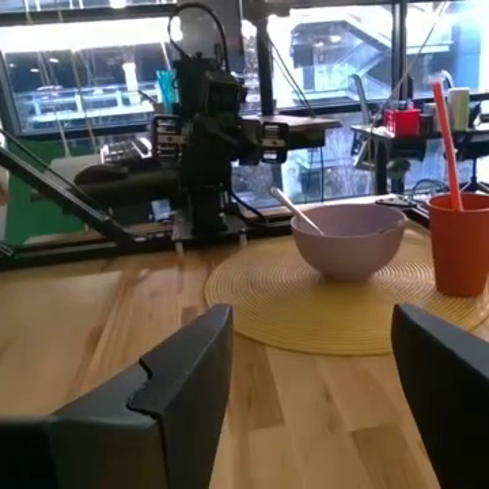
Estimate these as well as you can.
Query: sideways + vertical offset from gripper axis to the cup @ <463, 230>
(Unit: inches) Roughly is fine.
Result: 7in to the right; 4in down.
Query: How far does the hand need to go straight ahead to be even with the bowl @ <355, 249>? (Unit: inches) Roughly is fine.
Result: 15in.
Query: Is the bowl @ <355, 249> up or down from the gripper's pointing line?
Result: Down.
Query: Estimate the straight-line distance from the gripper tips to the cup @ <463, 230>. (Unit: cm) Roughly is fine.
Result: 41cm.
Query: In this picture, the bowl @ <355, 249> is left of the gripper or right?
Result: Right.
